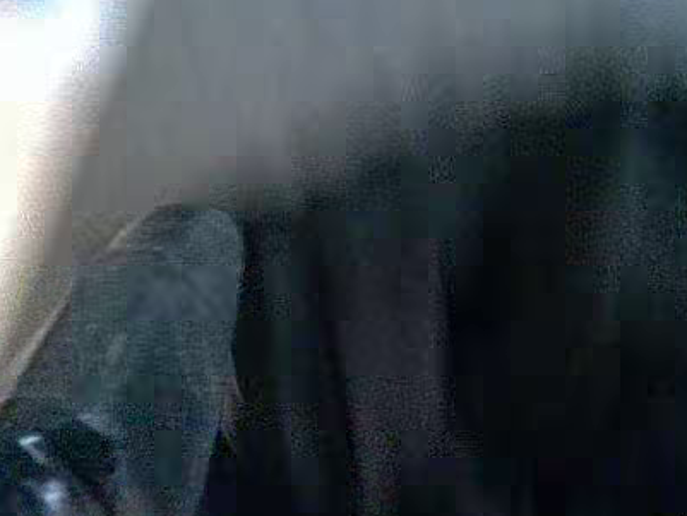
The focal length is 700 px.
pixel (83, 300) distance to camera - 7.1 centimetres
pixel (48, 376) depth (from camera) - 6.2 centimetres
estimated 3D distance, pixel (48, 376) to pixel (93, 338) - 0.5 centimetres
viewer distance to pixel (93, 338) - 6.5 centimetres
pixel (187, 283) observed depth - 7.7 centimetres
